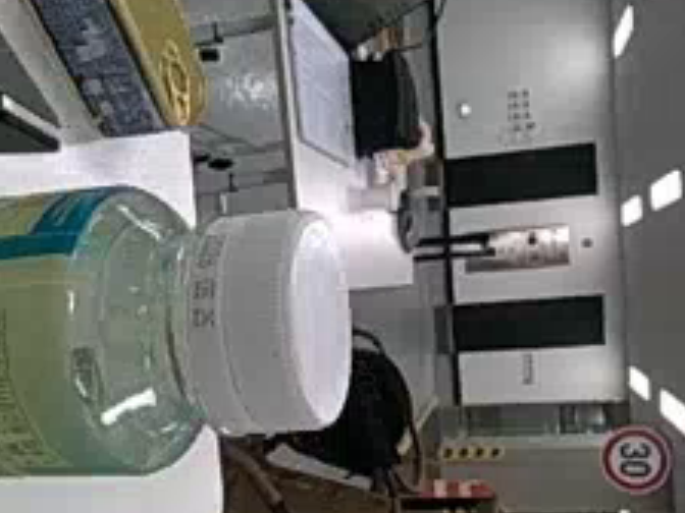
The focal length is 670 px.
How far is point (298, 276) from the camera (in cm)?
10.6
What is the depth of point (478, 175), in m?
7.485
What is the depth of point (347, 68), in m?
1.402
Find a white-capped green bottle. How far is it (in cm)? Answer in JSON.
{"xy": [44, 328], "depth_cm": 10.2}
